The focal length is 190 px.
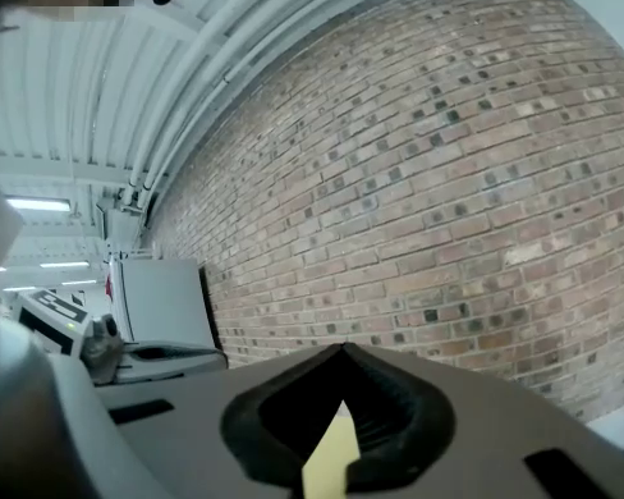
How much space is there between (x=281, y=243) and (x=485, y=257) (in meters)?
0.779

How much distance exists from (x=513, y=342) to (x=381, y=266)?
19.52 inches

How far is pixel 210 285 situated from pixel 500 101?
1.779 metres

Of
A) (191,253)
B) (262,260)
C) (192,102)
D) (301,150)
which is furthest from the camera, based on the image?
(191,253)

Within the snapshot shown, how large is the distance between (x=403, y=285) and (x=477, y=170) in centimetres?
43.2

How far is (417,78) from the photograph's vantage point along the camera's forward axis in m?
0.488

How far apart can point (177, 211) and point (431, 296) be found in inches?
83.85

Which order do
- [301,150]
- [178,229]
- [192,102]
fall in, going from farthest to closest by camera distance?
[178,229], [192,102], [301,150]

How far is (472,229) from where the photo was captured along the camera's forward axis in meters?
0.437

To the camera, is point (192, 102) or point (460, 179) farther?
point (192, 102)

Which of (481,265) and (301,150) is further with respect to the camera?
(301,150)

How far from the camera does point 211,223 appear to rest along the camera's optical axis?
4.147ft

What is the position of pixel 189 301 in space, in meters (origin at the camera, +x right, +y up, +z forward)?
(-0.816, -0.338, 1.184)

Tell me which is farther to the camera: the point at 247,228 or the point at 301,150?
the point at 247,228

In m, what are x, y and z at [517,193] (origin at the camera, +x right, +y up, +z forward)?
(0.574, 0.162, 0.348)

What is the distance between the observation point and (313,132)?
0.757m

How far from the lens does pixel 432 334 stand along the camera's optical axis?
50.9 centimetres

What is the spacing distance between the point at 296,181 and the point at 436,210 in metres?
0.577

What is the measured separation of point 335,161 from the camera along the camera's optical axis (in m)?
0.701

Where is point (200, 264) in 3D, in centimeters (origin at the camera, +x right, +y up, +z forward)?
(-84.9, -11.0, 139.1)

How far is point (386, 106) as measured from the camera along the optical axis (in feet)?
1.862

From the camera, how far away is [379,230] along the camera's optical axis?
0.611m

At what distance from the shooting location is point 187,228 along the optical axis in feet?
5.055
